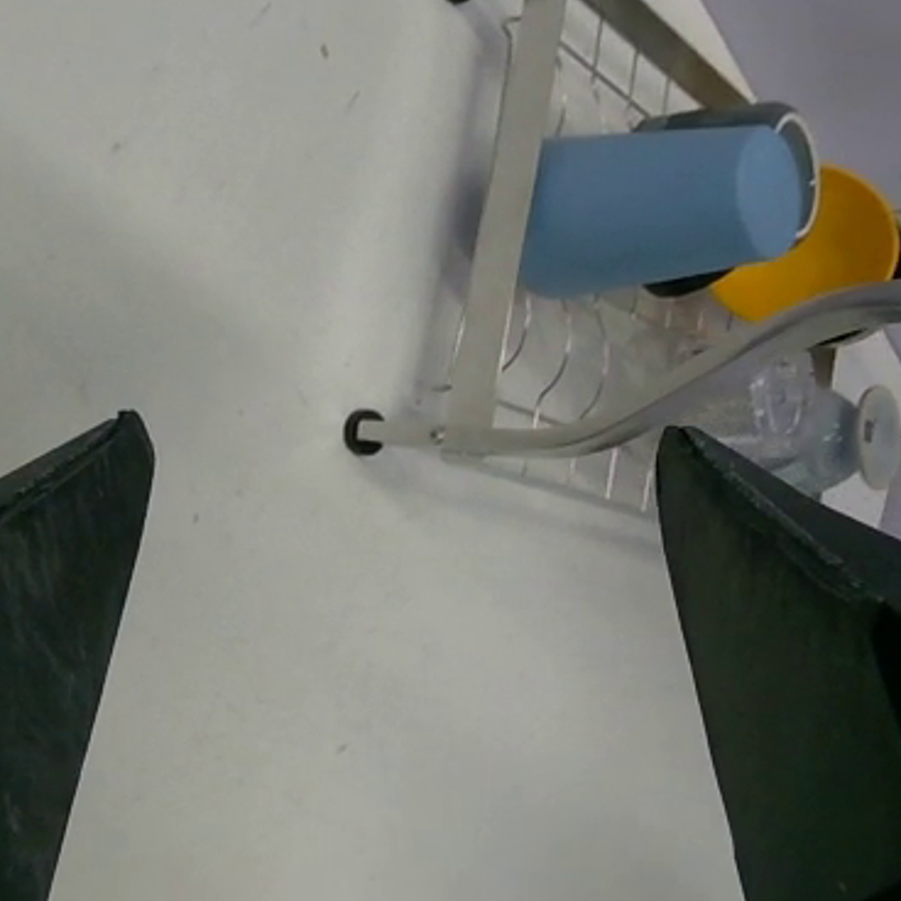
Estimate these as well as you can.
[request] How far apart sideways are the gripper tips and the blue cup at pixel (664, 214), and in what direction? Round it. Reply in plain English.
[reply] The left/right displacement of the blue cup at pixel (664, 214) relative to the tool tip is 10 centimeters right.
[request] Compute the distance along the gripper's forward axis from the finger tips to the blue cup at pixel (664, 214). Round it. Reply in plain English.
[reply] For the fingertips to be even with the blue cup at pixel (664, 214), the arm must advance 23 centimeters.
